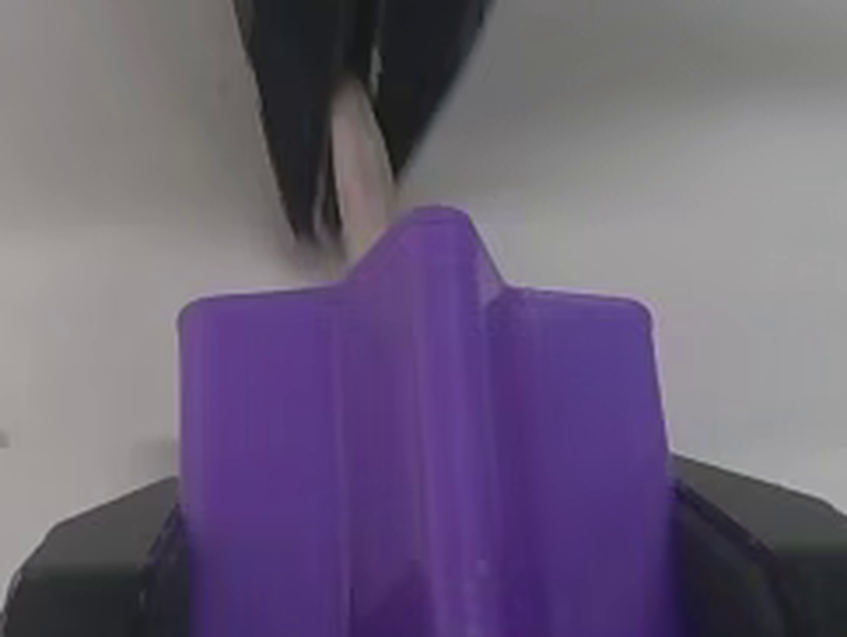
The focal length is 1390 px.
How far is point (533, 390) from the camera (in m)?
0.088
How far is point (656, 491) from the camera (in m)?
0.086
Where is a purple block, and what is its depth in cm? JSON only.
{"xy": [428, 488], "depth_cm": 7.9}
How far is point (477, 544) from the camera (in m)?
0.077
